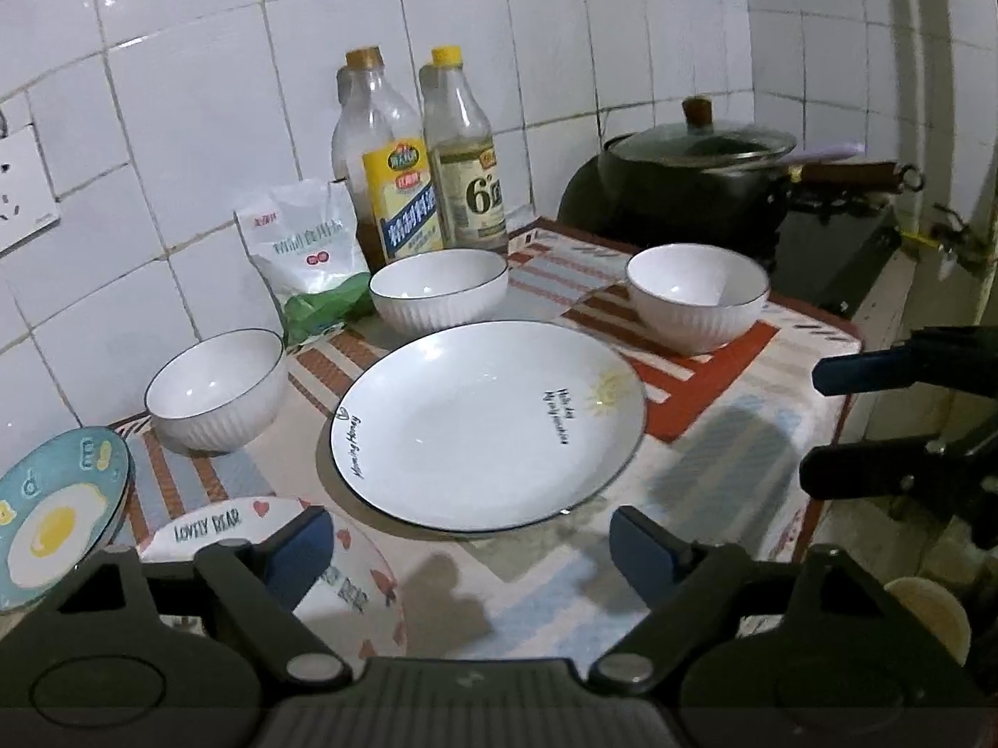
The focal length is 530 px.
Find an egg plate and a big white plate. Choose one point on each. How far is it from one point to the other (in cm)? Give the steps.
Egg plate: pixel (60, 501), depth ≈ 34.5 cm
Big white plate: pixel (482, 427), depth ≈ 35.7 cm
Gap in the image plane ≈ 36.2 cm
Depth gap = 35.7 − 34.5 = 1.2 cm
Straight-line distance = √(gap in the image plane² + depth gap²) = √(36.2² + 1.2²) = 36.2 cm
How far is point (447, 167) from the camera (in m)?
0.517
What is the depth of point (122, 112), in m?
0.336
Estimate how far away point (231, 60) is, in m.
0.376
